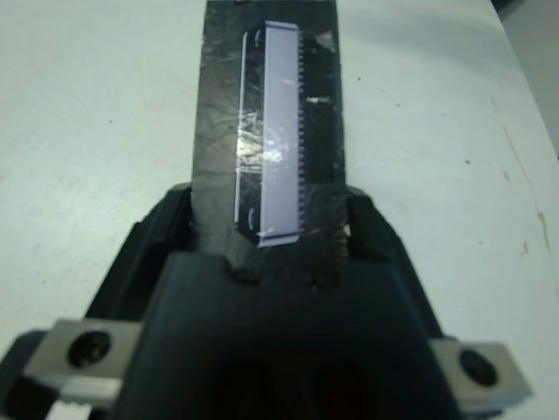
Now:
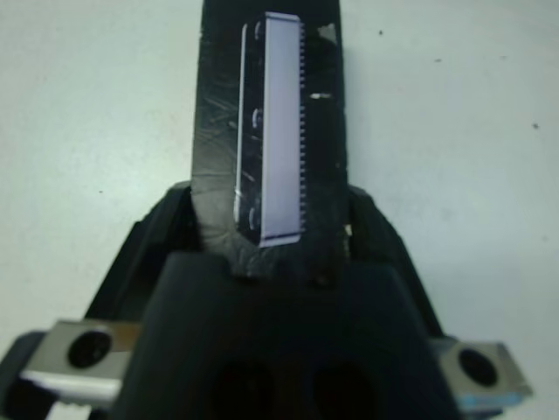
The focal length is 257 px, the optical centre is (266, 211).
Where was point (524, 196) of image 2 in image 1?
[447, 205]
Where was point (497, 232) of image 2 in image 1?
[426, 225]
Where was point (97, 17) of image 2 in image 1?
[165, 20]
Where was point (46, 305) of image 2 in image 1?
[54, 181]
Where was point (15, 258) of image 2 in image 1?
[43, 140]
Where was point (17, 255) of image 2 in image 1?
[46, 139]
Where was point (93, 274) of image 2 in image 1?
[105, 168]
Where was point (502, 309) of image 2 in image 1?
[433, 286]
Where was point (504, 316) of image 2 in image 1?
[435, 292]
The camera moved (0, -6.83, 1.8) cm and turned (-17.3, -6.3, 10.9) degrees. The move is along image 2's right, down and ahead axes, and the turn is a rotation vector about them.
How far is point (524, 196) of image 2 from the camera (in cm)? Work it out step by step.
Same point in image 1: (447, 205)
Lens distortion: too large to triangulate
Depth: about 12.7 cm
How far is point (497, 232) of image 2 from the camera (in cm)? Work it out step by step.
Same point in image 1: (426, 225)
Lens distortion: small
Without the rotation = (426, 225) rotated by (17.3, 6.3, -10.9) degrees = (470, 106)
Disparity in y = 106 - 232 = -126 px
Pixels from centre = 106 - 211 = -105 px
Depth = (focal length * move down - pixels from centre * move ahead) / disparity = (257 * (-6.83) - (-105) * 1.8) / (-126) = (-1755.31 - (-189)) / (-126) = -1566.31 / (-126) = 12.4 cm
